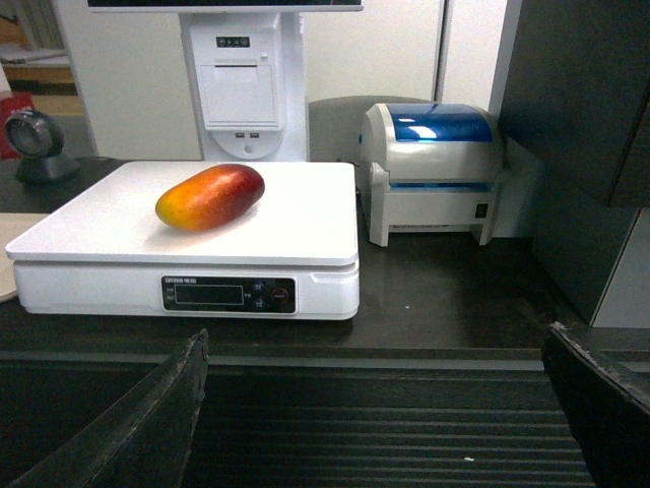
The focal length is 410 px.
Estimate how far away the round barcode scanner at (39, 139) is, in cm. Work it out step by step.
Real size: about 13.3 cm
Edges: (32, 110), (51, 182)
Size in the image = sqrt((51 - 32)^2 + (182 - 110)^2) = 74 px
Distance from the camera = focal length * real size / size in the image = 410 * 13.3 / 74 = 73.7 cm
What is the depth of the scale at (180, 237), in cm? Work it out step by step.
Real size: about 34.4 cm
Edges: (21, 235), (357, 241)
Size in the image = sqrt((357 - 21)^2 + (241 - 235)^2) = 336 px
Distance from the camera = focal length * real size / size in the image = 410 * 34.4 / 336 = 42.0 cm
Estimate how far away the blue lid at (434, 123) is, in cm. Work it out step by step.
Real size: about 12.0 cm
Edges: (393, 123), (486, 123)
Size in the image = 486 - 393 = 93 px
Distance from the camera = focal length * real size / size in the image = 410 * 12.0 / 93 = 52.9 cm
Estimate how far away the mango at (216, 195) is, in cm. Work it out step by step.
Real size: about 11.1 cm
Edges: (164, 222), (259, 174)
Size in the image = sqrt((259 - 164)^2 + (222 - 174)^2) = 106 px
Distance from the camera = focal length * real size / size in the image = 410 * 11.1 / 106 = 42.9 cm
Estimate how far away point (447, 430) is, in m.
0.455
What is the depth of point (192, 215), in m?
0.396
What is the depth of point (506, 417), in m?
0.445
